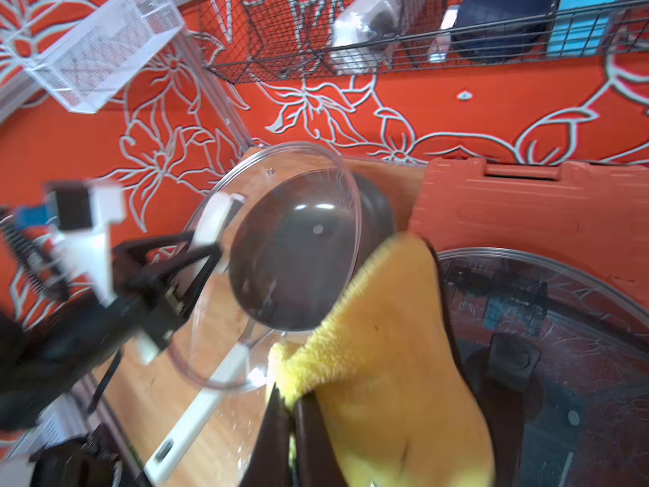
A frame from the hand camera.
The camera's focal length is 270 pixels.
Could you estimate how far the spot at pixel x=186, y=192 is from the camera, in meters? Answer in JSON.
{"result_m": 0.76}
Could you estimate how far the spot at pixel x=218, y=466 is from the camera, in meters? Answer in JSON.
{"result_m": 0.42}
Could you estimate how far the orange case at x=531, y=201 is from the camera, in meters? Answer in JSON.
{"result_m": 0.43}
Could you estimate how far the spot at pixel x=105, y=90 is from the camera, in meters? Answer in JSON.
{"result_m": 0.43}
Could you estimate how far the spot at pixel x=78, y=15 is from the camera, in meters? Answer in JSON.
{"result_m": 0.47}
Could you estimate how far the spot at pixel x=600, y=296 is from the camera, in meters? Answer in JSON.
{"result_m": 0.33}
